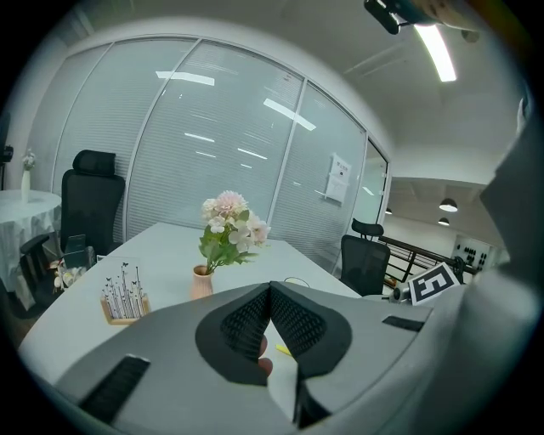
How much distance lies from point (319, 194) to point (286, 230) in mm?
492

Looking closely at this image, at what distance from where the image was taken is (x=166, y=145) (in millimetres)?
652

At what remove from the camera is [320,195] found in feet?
4.05

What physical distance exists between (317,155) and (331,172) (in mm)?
251

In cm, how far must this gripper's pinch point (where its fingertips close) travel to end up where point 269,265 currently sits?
53.4

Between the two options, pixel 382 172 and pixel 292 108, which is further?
pixel 382 172

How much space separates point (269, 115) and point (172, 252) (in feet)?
3.73

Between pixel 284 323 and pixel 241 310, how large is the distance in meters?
0.03

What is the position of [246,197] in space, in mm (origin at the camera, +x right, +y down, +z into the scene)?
(-197, -150, 948)

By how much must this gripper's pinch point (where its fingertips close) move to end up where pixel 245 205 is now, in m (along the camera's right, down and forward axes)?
(-0.060, -0.077, 0.133)

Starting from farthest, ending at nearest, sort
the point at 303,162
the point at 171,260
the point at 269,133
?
the point at 303,162
the point at 269,133
the point at 171,260

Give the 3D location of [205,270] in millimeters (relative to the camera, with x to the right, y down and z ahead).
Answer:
(-144, 115, 246)

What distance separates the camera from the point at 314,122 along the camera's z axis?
1.05 m

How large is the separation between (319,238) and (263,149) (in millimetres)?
1043

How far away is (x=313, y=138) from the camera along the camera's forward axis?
1075 mm

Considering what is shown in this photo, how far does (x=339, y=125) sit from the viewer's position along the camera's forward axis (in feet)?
3.86

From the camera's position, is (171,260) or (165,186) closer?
(171,260)

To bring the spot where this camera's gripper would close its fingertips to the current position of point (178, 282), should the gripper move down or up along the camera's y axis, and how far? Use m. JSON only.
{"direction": "down", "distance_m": 0.148}

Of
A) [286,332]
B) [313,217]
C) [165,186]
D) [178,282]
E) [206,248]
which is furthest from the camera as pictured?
[313,217]

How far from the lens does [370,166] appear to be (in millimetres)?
1577

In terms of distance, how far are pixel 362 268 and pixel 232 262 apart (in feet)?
3.90

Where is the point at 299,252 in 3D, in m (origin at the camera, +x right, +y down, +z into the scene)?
(0.199, 0.258, 0.902)

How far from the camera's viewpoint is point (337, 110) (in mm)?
1135

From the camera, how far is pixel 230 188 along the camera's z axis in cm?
89.0

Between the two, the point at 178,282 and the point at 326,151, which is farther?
the point at 326,151

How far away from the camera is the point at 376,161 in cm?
164.6

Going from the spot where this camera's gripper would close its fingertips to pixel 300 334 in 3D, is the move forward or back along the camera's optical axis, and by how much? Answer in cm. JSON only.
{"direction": "back", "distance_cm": 5.3}
